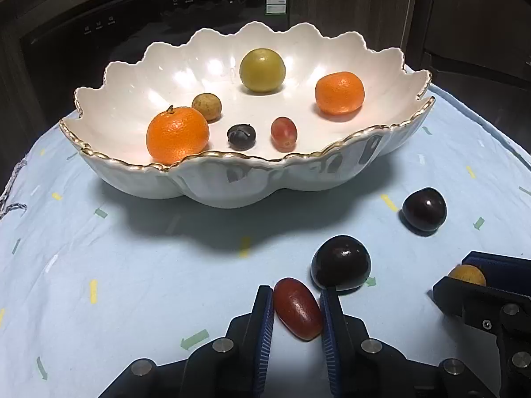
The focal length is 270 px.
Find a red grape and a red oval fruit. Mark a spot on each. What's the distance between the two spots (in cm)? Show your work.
Red grape: pixel (283, 132), depth ≈ 18.1 cm
Red oval fruit: pixel (296, 307), depth ≈ 11.1 cm
Difference in the image plane ≈ 10.0 cm
Depth difference = 18.1 - 11.1 = 7.0 cm
Distance = sqrt(difference in the image plane^2 + depth difference^2) = sqrt(10.0^2 + 7.0^2) = 12.2 cm
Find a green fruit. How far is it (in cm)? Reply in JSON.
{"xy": [261, 70], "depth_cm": 22.8}
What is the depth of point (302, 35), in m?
0.257
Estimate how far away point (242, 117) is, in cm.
22.0
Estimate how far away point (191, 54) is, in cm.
24.5
